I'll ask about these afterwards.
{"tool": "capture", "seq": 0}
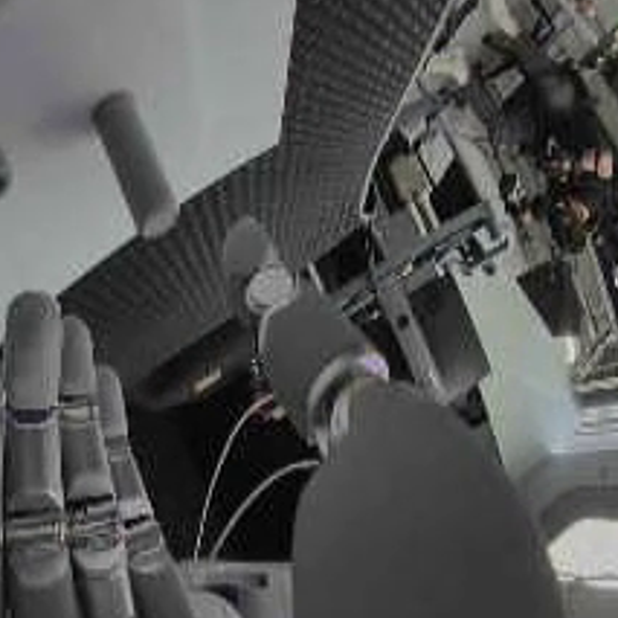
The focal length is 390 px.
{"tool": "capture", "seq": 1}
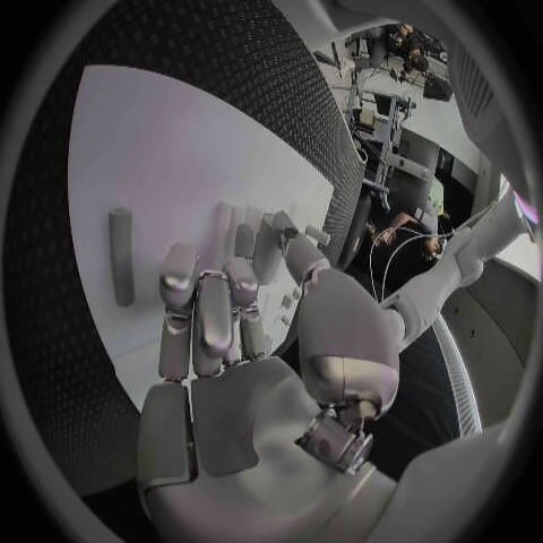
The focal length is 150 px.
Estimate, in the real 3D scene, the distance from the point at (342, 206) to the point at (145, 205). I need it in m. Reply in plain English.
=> The direct distance between the point at (342, 206) and the point at (145, 205) works out to 0.472 m.
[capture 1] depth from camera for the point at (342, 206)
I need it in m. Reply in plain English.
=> The photo places the point at (342, 206) at a depth of 0.414 m.
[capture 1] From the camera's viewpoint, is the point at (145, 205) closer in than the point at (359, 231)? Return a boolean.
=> True
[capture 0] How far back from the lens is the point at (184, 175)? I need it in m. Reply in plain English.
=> The point at (184, 175) is at a depth of 0.216 m.
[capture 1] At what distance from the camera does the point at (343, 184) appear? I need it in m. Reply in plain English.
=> The camera depth at the point at (343, 184) is 0.358 m.
